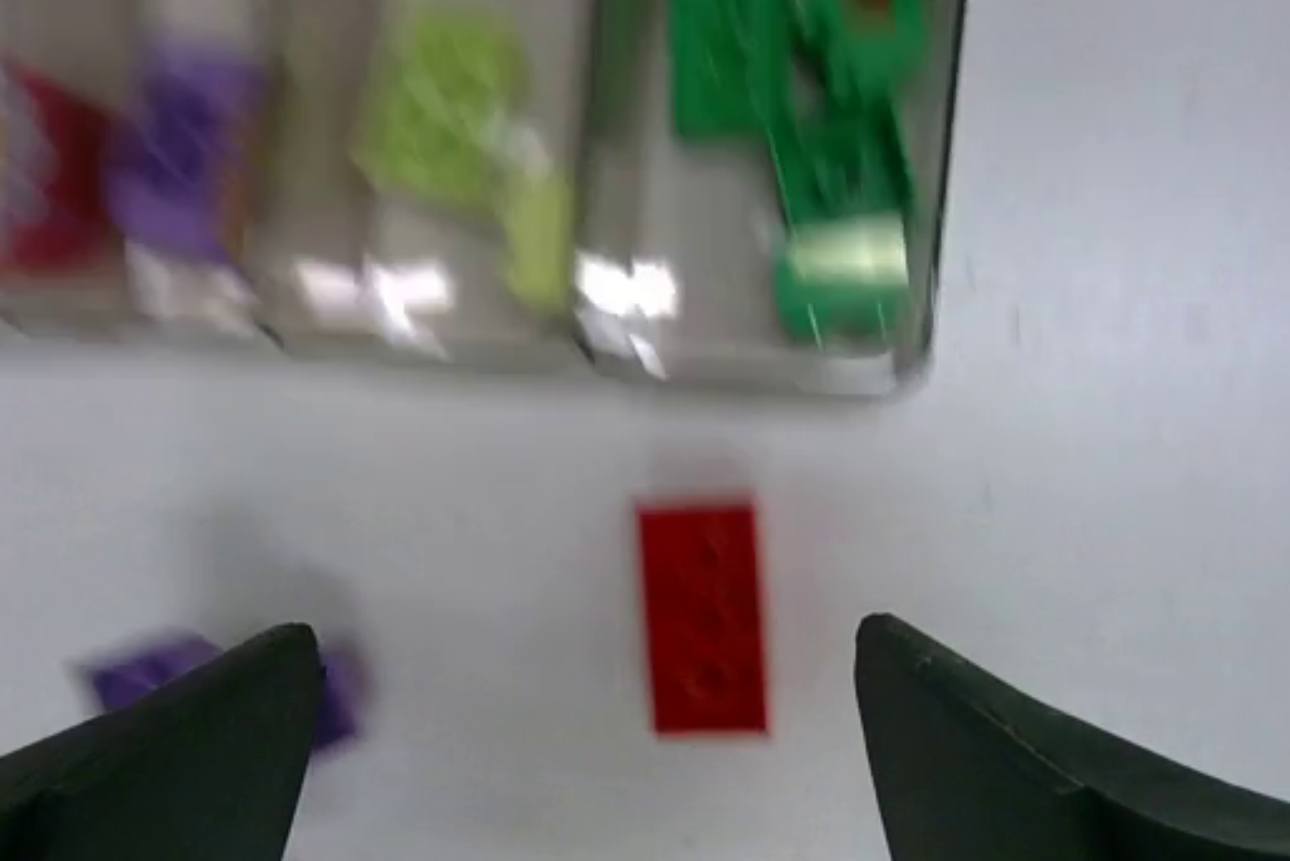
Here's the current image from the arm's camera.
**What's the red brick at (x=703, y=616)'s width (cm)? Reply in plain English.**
To fit around the red brick at (x=703, y=616), the fingers should spread 3.2cm.

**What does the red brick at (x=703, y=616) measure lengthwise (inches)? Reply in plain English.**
The overall length of the red brick at (x=703, y=616) works out to 2.4in.

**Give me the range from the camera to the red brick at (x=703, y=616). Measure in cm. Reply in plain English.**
The distance from the camera to the red brick at (x=703, y=616) is 26.5cm.

